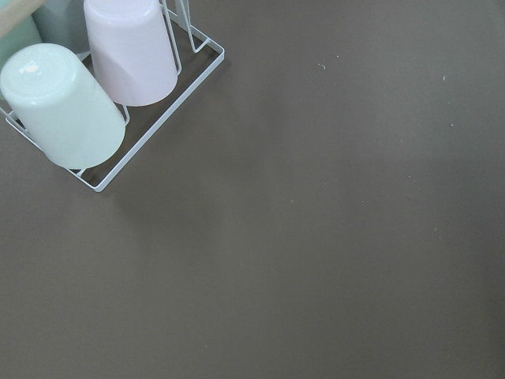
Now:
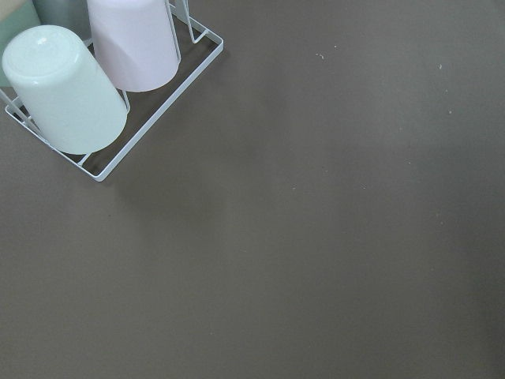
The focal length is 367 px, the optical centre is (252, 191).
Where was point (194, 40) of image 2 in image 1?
[195, 50]
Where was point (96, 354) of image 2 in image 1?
[93, 365]
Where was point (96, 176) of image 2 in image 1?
[95, 187]
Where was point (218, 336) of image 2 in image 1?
[213, 349]
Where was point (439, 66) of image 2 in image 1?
[443, 77]
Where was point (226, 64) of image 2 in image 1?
[226, 73]
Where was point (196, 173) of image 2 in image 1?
[194, 184]
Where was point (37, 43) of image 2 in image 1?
[34, 62]
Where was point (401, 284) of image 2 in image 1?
[397, 300]
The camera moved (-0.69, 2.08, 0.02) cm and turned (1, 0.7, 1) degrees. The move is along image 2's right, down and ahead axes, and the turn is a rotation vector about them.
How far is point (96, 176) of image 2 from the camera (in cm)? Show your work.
In image 1: (95, 187)
Lens distortion: small
Without the rotation = (95, 187) rotated by (-1, -0.7, -1) degrees = (90, 196)
Parallax in y = 196 - 176 = 20 px
Pixels from centre = 196 - 191 = 5 px
Depth = (focal length * move down - pixels from centre * move ahead) / parallax = (367 * 2.08 - 5 * 0.02) / 20 = (763.36 - 0.1) / 20 = 763.26 / 20 = 38.2 cm
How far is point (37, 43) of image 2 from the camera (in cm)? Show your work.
In image 1: (34, 62)
Lens distortion: small
Without the rotation = (34, 62) rotated by (-1, -0.7, -1) degrees = (27, 72)
Parallax in y = 72 - 43 = 29 px
Pixels from centre = 72 - 191 = -119 px
Depth = (focal length * move down - pixels from centre * move ahead) / parallax = (367 * 2.08 - (-119) * 0.02) / 29 = (763.36 - (-2.38)) / 29 = 765.74 / 29 = 26.4 cm
